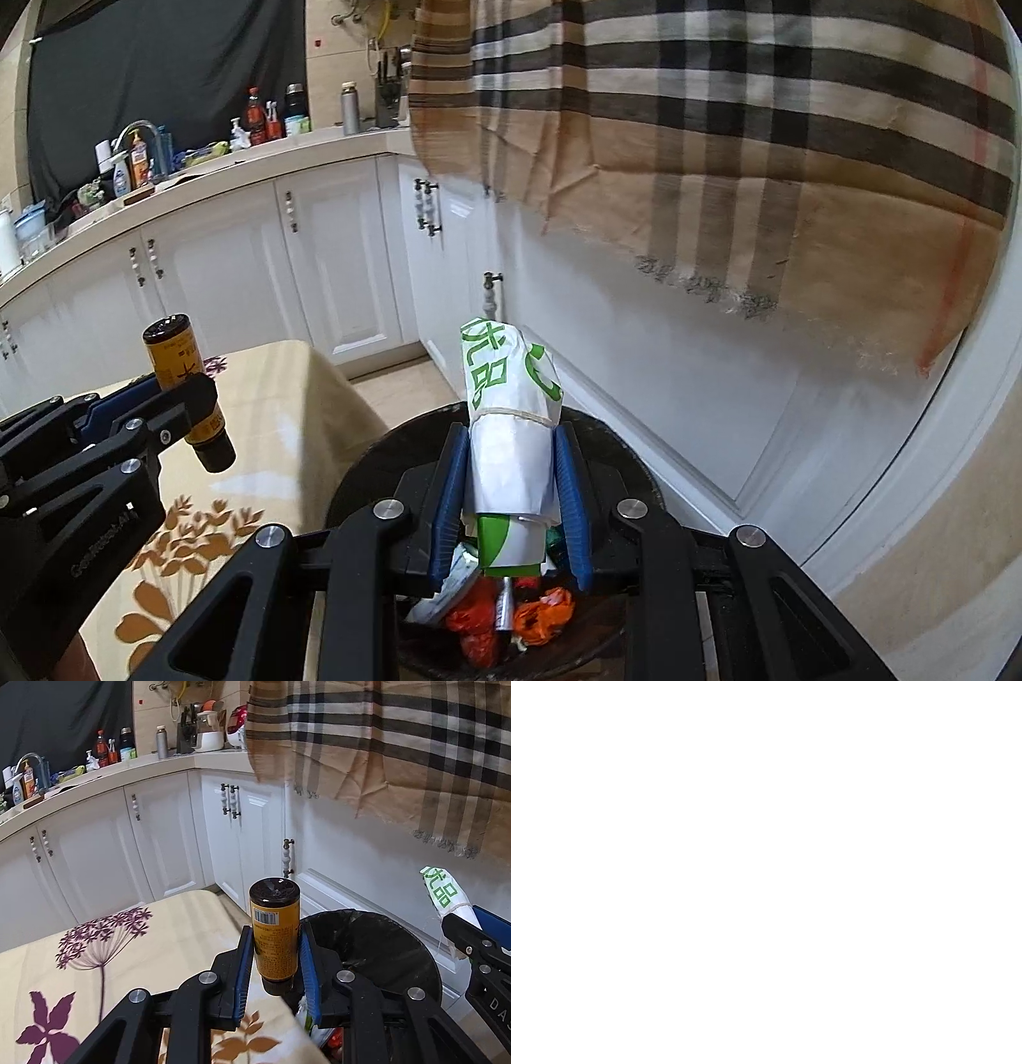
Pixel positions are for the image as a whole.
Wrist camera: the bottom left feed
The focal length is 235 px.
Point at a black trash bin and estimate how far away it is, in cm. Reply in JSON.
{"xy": [380, 946], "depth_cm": 38.5}
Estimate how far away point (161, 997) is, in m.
0.069
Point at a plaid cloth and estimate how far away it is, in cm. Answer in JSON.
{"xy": [426, 732], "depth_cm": 22.3}
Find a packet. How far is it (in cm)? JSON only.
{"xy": [447, 895], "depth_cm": 14.2}
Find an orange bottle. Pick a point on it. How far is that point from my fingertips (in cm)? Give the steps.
Where the fingertips would meet: pixel (275, 935), depth ≈ 13.1 cm
Orange bottle: pixel (274, 928), depth ≈ 9.8 cm
Ahead = object depth − fingertip depth = 9.8 − 13.1 = -3.3 cm
Right of the fingertips ≈ 0.0 cm
Down from the fingertips ≈ -1.2 cm
Total distance = √(ahead² + right² + down²) = √((-3.3)² + 0.0² + (-1.2)²) = 3.5 cm
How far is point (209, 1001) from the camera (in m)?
0.068
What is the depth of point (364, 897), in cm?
49.3
